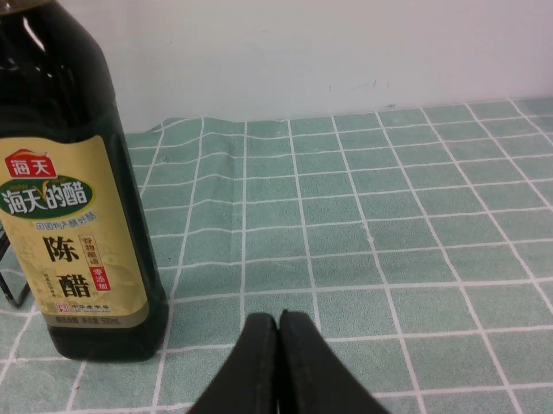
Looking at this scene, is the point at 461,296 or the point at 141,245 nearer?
the point at 141,245

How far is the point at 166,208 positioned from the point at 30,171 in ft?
0.720

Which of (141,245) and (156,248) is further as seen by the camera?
(156,248)

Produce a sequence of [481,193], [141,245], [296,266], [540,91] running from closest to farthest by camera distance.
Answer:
[141,245]
[296,266]
[481,193]
[540,91]

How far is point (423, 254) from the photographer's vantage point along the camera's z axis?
371mm

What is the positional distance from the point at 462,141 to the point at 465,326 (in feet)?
0.773

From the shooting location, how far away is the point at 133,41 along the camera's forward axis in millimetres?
533

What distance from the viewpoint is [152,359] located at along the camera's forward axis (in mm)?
308

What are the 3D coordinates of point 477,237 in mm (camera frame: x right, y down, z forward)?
(145, 22, 383)

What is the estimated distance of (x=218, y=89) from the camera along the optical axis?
56.9 centimetres

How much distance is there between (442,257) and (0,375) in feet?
0.963

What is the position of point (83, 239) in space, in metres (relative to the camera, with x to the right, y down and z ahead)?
(-0.092, 0.016, 0.247)

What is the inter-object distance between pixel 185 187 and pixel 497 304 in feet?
0.884

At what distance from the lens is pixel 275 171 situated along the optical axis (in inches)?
19.00

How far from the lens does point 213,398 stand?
8.0cm

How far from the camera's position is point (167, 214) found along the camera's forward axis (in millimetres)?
433

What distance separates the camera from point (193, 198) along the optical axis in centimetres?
45.0

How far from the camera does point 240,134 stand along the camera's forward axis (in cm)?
54.7

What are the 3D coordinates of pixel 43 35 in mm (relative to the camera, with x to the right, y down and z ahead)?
(-90, -66, 201)

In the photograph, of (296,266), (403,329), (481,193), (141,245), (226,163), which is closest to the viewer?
(141,245)

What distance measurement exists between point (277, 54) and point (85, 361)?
36.8 centimetres

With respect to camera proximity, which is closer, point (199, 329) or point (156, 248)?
point (199, 329)

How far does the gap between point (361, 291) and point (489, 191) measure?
0.521ft
